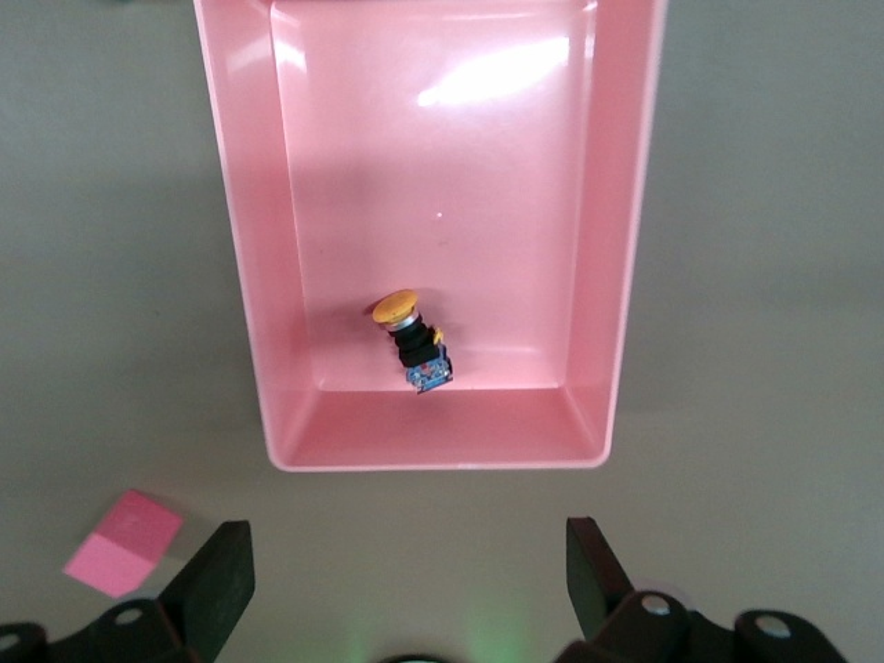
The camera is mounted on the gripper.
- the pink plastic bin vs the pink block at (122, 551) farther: The pink block
